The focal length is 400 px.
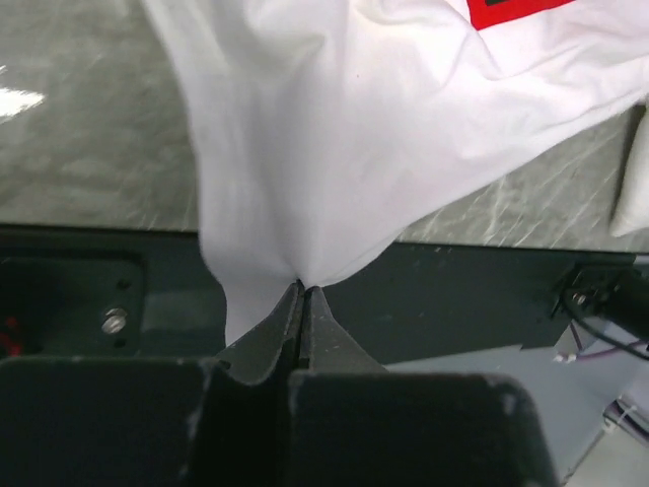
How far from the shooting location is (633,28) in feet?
0.902

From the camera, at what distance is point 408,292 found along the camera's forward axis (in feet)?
1.059

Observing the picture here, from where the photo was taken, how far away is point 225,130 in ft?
0.671

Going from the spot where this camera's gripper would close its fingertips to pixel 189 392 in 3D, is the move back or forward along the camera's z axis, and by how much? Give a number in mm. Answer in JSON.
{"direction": "back", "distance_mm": 116}

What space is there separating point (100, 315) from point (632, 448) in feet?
3.024

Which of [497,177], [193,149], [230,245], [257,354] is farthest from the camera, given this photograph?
[497,177]

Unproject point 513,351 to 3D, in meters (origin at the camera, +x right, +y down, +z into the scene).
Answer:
(0.216, 0.120, 0.447)

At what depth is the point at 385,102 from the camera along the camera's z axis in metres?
0.230

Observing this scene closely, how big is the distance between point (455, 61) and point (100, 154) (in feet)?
0.662

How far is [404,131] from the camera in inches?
9.49

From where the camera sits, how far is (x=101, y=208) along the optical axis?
0.201 meters

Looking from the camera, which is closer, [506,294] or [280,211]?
[280,211]

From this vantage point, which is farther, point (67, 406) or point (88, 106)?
point (88, 106)

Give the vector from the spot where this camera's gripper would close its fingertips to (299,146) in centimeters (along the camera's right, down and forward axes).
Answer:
(-0.7, -7.1, 6.3)

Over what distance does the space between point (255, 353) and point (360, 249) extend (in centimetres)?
18.0

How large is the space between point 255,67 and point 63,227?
12.5 centimetres

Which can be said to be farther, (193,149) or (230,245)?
(230,245)

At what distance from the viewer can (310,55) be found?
0.197 m

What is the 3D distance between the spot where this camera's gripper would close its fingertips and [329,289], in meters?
0.137

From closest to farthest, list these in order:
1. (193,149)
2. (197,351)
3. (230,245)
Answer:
(193,149)
(230,245)
(197,351)

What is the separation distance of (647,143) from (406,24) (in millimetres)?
278

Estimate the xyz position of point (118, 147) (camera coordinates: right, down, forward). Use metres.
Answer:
(-0.099, -0.048, 0.191)

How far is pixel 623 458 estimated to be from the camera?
29.11 inches

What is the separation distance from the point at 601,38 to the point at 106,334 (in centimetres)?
37.1

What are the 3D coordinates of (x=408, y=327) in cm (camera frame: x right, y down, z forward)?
(7.4, 7.0, 34.3)

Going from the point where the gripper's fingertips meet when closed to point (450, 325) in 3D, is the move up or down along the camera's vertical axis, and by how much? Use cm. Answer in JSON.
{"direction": "down", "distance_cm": 5.6}

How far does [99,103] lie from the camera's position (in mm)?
179
